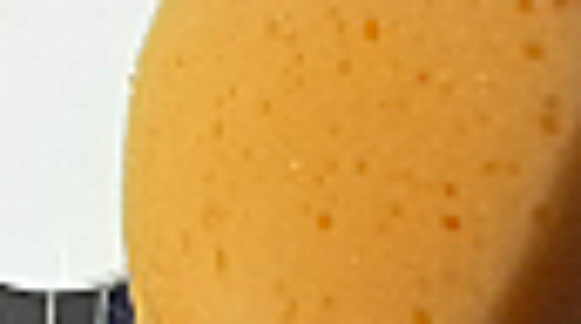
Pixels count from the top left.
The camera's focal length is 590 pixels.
* **the white lid near (30, 64)-the point at (37, 320) closer to camera:** white lid near (30, 64)
* **the point at (23, 124) range from camera (cm):** 38.5
* **depth of the point at (70, 91) (cm):** 34.9
* **depth reading for the point at (97, 178) (cm):** 34.1
* **range to the point at (30, 185) (cm):** 38.6
* **the white lid near (30, 64)–the point at (37, 320) distance (cm):** 78.6
* **Euclidean distance the point at (97, 178) to the point at (84, 151) (cm):** 2.0
